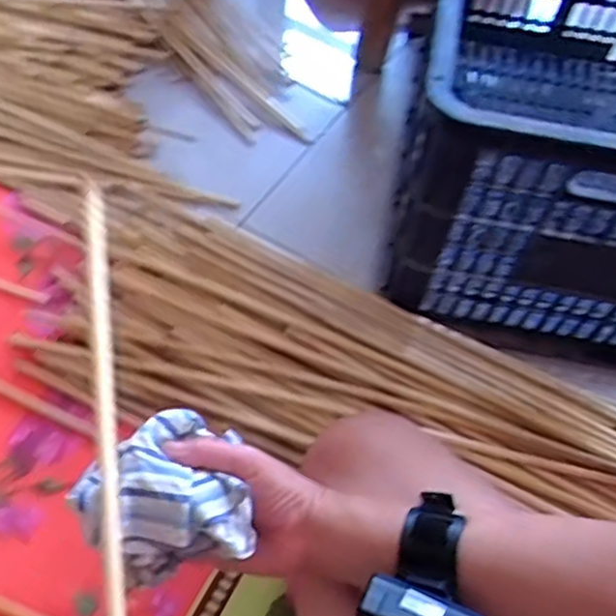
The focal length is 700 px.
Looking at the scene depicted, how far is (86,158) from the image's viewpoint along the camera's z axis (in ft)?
2.63

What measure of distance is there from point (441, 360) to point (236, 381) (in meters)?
0.20

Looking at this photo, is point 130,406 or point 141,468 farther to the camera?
point 130,406

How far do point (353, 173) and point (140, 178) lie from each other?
243 mm

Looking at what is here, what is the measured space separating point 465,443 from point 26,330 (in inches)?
16.62

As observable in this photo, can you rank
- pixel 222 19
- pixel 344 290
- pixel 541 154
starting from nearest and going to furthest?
pixel 541 154, pixel 344 290, pixel 222 19

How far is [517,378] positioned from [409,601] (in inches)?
13.01

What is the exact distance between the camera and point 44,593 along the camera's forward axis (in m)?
0.55

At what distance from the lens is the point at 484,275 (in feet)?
2.10

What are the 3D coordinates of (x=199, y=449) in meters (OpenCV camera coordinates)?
(-0.071, 0.093, 0.446)

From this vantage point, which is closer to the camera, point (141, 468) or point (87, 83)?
point (141, 468)

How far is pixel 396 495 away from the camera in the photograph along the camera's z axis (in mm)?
463

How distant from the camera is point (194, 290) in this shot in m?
0.69

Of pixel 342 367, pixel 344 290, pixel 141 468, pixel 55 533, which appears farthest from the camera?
pixel 344 290

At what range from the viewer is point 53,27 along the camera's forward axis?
2.938ft

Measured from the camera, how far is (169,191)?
788mm

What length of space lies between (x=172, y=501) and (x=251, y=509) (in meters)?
0.05

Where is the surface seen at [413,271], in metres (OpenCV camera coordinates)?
(0.098, -0.032, 0.656)

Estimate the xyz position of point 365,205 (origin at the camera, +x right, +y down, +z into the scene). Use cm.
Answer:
(6.5, -11.5, 81.1)

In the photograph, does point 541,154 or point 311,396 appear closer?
point 541,154

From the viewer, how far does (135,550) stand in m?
0.41

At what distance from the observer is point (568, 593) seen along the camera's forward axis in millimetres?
377

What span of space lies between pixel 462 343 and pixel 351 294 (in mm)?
120
